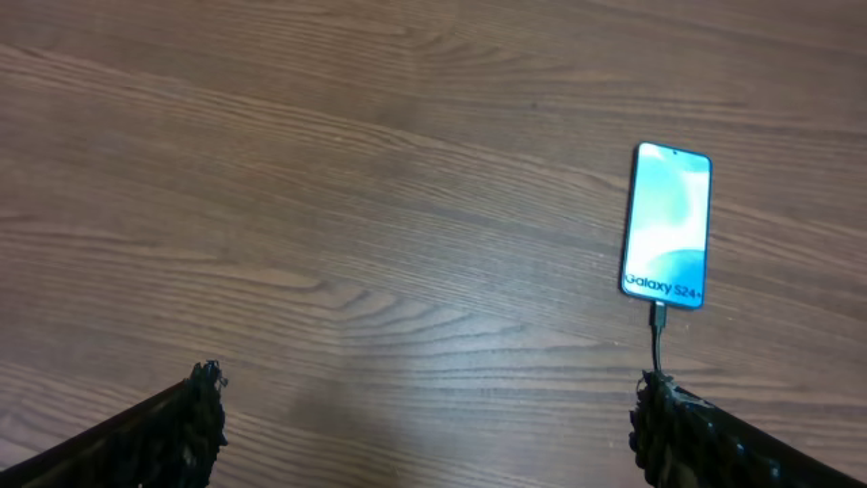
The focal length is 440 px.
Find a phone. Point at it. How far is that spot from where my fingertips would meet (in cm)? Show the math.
Where the fingertips would meet: at (430, 400), depth ≈ 9.5 cm
Phone: at (664, 273), depth ≈ 40.0 cm
Forward = object depth − fingertip depth = 40.0 − 9.5 = 30.5 cm
Right of the fingertips ≈ 21.1 cm
Down from the fingertips ≈ -0.8 cm
Total distance = √(forward² + right² + down²) = √(30.5² + 21.1² + (-0.8)²) = 37.1 cm
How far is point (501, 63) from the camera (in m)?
0.47
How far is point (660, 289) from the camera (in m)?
0.40
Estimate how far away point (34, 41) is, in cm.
44.2
